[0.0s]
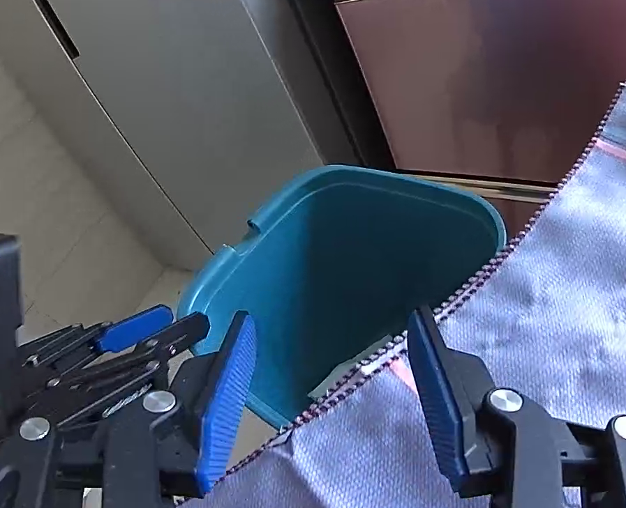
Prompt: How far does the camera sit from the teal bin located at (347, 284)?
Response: Approximately 394 mm

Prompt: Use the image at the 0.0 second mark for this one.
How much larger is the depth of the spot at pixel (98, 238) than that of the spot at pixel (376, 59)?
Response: Approximately 813 mm

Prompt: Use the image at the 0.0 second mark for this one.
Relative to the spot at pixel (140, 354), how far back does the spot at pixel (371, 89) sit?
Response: Approximately 358 mm

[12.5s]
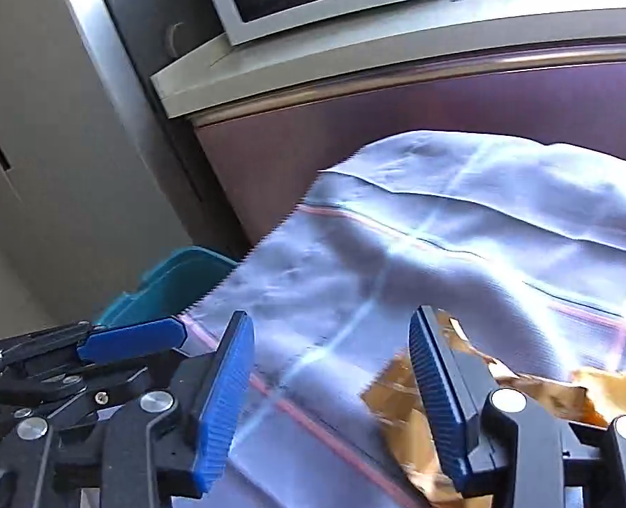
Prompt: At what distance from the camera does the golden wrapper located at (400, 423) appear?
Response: Approximately 195 mm

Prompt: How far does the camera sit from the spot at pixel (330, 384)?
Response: Approximately 246 mm

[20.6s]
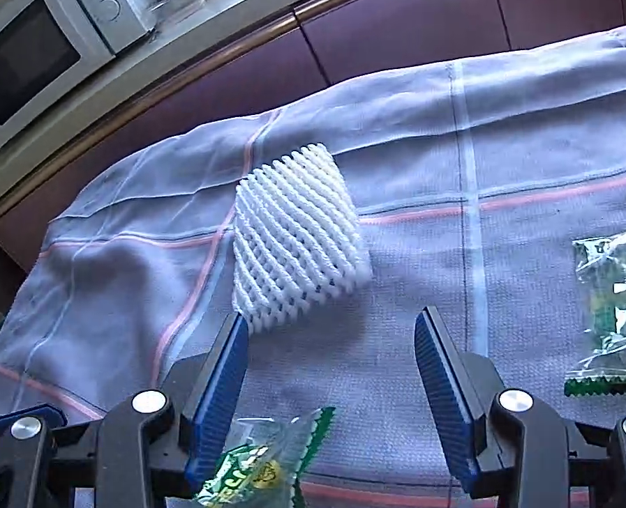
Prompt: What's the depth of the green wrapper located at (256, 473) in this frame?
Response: Approximately 150 mm

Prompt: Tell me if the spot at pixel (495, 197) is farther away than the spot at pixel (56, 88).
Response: No

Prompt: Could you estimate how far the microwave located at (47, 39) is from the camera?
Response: Approximately 663 mm

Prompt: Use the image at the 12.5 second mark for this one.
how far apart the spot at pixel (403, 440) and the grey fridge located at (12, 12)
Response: Approximately 861 mm

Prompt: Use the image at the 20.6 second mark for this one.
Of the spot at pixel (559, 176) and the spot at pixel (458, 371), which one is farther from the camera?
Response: The spot at pixel (559, 176)

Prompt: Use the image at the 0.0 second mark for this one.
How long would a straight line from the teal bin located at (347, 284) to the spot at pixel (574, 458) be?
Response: Approximately 331 mm

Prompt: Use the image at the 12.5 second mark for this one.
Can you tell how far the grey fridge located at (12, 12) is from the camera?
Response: Approximately 541 mm

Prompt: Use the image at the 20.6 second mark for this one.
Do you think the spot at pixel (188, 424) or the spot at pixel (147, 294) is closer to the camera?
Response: The spot at pixel (188, 424)

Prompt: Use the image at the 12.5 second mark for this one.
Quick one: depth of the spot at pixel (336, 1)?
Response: Approximately 677 mm

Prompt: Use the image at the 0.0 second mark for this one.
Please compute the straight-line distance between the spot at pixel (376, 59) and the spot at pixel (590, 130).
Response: Approximately 297 mm

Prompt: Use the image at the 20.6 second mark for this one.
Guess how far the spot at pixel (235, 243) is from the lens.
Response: Approximately 266 mm

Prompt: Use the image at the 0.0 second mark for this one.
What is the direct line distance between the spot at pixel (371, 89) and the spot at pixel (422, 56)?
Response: Approximately 105 mm

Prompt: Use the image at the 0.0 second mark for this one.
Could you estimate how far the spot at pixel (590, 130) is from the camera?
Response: Approximately 431 mm

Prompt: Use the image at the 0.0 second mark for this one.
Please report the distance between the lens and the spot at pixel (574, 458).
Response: Approximately 64 mm

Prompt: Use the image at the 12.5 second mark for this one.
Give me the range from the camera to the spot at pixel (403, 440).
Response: Approximately 188 mm

